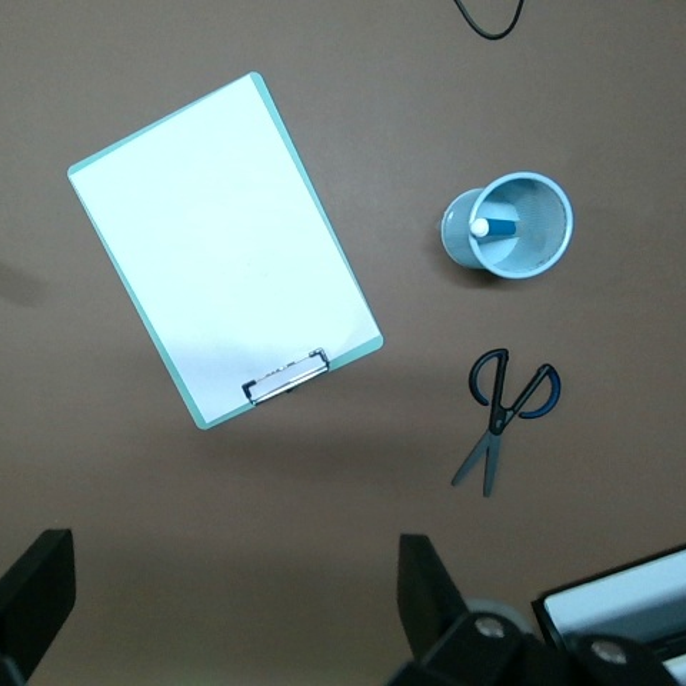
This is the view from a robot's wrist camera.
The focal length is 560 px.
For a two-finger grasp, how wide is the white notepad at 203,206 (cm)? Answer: 21.8
